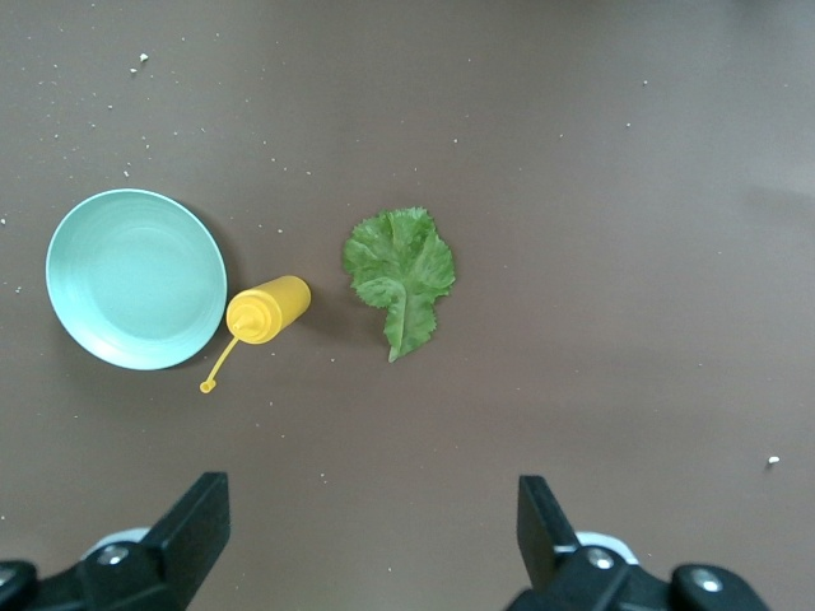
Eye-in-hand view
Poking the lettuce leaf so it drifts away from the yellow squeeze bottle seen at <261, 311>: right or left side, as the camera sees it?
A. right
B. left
B.
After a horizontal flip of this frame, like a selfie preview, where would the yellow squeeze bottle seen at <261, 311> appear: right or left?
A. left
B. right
B.
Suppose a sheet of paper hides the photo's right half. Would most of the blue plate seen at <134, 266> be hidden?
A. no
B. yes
A.
